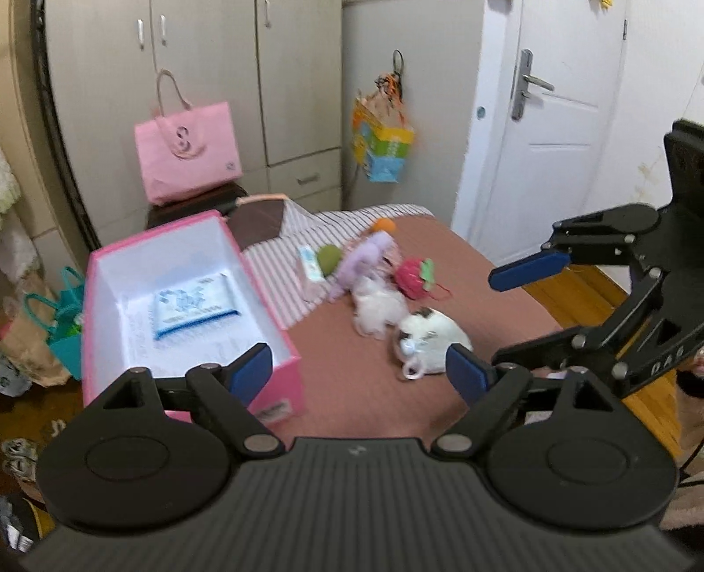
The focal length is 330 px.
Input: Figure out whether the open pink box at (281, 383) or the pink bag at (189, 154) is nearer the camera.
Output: the open pink box
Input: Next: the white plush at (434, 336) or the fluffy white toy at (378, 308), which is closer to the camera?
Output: the white plush
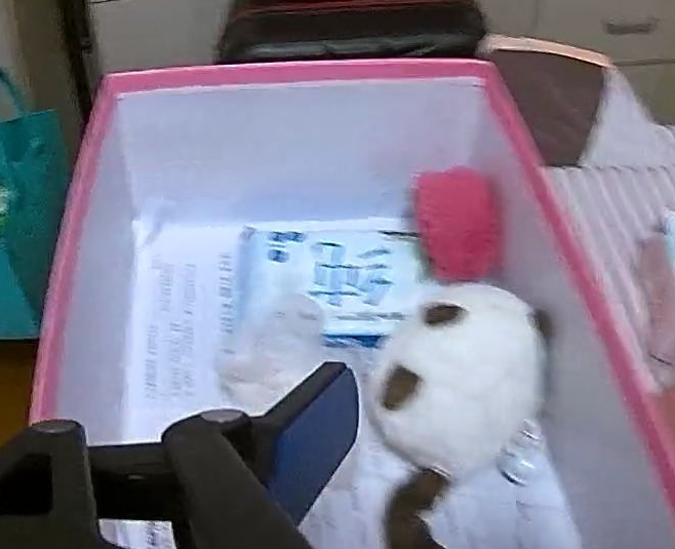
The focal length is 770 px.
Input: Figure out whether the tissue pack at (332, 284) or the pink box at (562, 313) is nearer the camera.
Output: the pink box
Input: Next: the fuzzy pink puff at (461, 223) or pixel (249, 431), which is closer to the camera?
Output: pixel (249, 431)
